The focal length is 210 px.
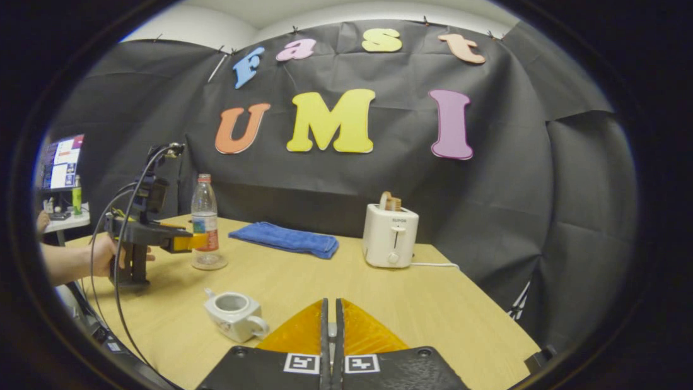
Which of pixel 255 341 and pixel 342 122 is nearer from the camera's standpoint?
pixel 255 341

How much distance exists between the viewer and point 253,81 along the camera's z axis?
0.87 m

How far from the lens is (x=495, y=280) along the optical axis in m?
0.55

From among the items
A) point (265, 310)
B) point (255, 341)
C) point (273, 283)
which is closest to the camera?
point (255, 341)

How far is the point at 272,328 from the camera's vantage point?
0.673 feet

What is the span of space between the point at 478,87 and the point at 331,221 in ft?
2.83

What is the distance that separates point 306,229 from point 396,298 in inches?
20.24

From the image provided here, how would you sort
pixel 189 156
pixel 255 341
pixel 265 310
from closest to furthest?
pixel 255 341
pixel 265 310
pixel 189 156

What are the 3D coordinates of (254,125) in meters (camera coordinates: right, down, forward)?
(-0.430, -0.384, 0.835)

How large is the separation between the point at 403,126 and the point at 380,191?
280mm

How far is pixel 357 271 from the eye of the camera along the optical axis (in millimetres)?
460

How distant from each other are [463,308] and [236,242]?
63.7cm

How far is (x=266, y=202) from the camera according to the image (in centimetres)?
79.4

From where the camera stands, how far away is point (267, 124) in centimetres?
81.9

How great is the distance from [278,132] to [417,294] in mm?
831

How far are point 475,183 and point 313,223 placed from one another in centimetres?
63.0

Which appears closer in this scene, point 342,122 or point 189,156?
point 342,122

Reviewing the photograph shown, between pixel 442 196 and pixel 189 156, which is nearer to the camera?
pixel 442 196

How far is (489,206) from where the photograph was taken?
0.58m

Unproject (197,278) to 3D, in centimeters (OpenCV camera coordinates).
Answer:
(-30.1, 18.5, 28.9)

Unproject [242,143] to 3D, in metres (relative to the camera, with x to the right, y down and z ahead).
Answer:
(-0.488, -0.289, 0.837)

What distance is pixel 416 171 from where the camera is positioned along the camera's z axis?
656mm

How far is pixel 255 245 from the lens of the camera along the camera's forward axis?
54.8cm
